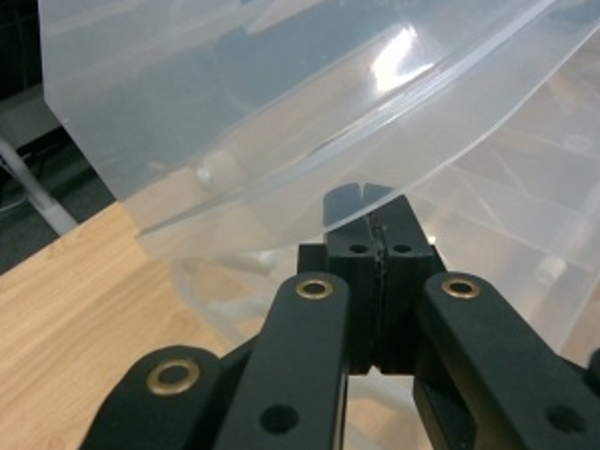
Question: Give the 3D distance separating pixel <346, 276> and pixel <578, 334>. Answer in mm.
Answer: They're about 246 mm apart.

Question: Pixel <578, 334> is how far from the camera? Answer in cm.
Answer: It's roughly 25.9 cm from the lens.

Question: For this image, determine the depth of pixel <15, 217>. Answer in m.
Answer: It's about 1.623 m away.

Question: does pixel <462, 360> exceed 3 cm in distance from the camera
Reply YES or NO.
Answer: YES

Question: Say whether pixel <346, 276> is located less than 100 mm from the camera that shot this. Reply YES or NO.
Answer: YES

